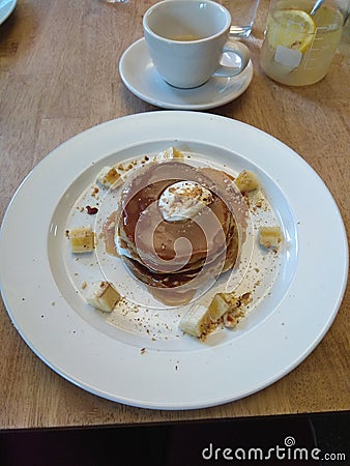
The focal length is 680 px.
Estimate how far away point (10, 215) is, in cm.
61.4
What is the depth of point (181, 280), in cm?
61.1
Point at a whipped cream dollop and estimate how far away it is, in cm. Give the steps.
Location: (183, 201)
Opposite edges: (159, 209), (210, 192)
Span in pixels = sqrt((210 - 159)**2 + (209 - 192)**2) = 54 px
True span ~ 4.9 cm
Depth = focal length * true span / span in pixels = 680 * 4.9 / 54 = 61.7 cm
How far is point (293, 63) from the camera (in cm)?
76.8
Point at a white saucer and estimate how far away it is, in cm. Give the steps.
Location: (172, 95)
Opposite edges: (119, 71), (241, 93)
Span in pixels = sqrt((241 - 119)**2 + (93 - 71)**2) = 124 px
True span ~ 13.7 cm
Depth = focal length * true span / span in pixels = 680 * 13.7 / 124 = 75.1 cm
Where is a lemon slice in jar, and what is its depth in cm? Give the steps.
Location: (291, 29)
Opposite edges: (270, 26), (314, 31)
Span in pixels = sqrt((314 - 270)**2 + (31 - 26)**2) = 44 px
True span ~ 4.8 cm
Depth = focal length * true span / span in pixels = 680 * 4.8 / 44 = 74.2 cm
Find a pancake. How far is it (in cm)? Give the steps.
Location: (180, 237)
Opposite edges: (126, 265), (233, 188)
Span in pixels = sqrt((233 - 126)**2 + (265 - 188)**2) = 132 px
True span ~ 11.9 cm
Depth = focal length * true span / span in pixels = 680 * 11.9 / 132 = 61.3 cm
